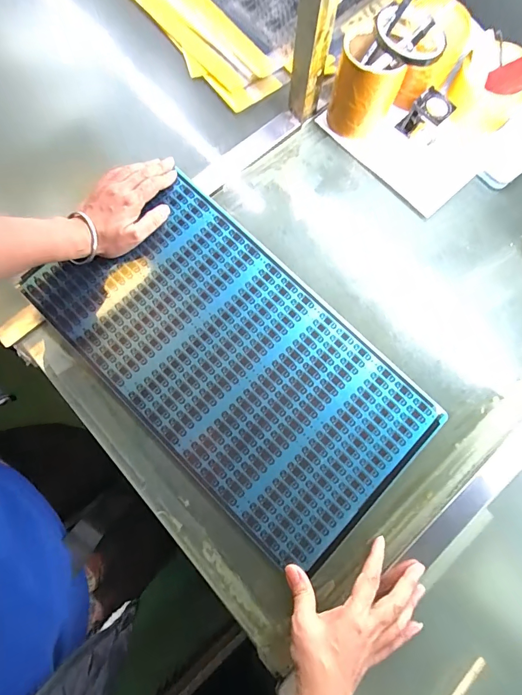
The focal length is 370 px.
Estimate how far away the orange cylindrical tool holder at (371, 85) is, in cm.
46.9
